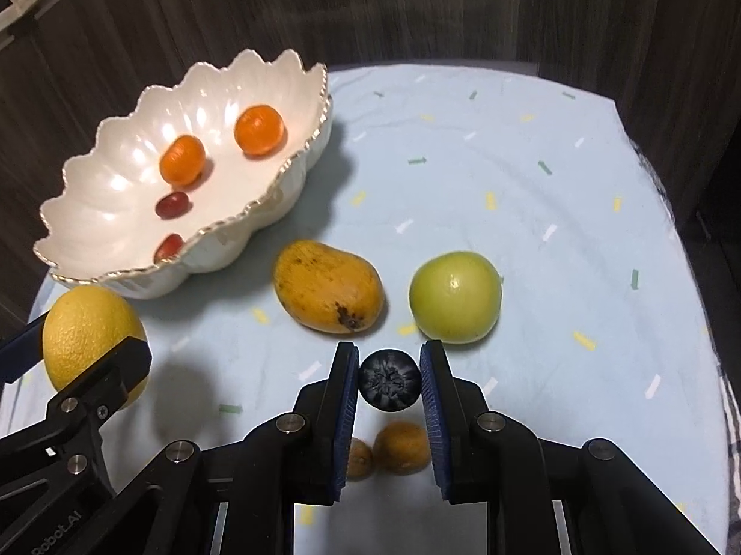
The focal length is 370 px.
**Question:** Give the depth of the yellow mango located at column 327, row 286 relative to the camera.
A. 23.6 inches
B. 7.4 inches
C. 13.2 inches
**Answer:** B

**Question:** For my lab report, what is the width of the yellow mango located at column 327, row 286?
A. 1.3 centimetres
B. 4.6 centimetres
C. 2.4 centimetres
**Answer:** B

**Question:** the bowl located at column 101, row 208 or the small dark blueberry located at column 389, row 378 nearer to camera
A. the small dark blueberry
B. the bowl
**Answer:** A

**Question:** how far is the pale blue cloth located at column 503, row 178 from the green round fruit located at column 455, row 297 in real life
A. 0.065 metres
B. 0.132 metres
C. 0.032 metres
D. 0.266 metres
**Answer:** B

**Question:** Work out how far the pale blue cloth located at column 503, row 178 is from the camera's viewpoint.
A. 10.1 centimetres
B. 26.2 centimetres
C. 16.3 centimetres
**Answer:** B

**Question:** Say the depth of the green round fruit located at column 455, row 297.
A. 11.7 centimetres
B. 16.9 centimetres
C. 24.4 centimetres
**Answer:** B

